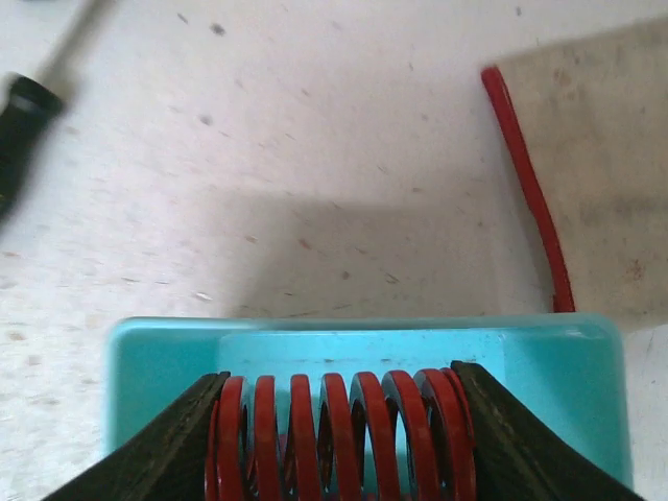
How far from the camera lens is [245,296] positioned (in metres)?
0.187

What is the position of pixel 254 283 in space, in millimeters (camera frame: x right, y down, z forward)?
(-35, 16, 188)

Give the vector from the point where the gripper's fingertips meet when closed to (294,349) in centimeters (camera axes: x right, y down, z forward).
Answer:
(-1.7, 1.0, 8.0)

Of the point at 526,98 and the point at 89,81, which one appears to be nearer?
the point at 526,98

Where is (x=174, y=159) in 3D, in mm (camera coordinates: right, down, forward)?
(-77, -44, 198)

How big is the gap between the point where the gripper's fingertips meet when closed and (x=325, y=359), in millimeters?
81

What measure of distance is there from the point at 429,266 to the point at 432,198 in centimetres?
3.2

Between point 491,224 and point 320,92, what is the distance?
0.103 metres

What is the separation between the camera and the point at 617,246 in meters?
0.164

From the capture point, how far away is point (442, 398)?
0.075 metres

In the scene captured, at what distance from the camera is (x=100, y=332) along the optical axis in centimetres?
18.9

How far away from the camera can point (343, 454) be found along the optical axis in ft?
0.241

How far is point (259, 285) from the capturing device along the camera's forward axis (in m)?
0.187

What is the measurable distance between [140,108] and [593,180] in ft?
0.702

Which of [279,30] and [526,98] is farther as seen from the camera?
[279,30]

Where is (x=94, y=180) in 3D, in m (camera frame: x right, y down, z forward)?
(-0.117, -0.034, 0.199)

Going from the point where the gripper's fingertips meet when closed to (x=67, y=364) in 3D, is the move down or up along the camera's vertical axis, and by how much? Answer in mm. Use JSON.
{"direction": "down", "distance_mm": 21}

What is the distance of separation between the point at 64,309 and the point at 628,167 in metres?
0.262

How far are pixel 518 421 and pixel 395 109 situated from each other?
16.3cm

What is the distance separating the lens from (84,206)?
0.198 meters

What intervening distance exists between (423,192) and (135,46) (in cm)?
16.6

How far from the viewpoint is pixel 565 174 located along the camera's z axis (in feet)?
0.562

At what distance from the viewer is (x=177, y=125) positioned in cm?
20.1

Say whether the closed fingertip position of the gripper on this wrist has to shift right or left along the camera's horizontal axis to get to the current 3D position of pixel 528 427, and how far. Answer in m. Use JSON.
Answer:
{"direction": "right", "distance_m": 0.029}
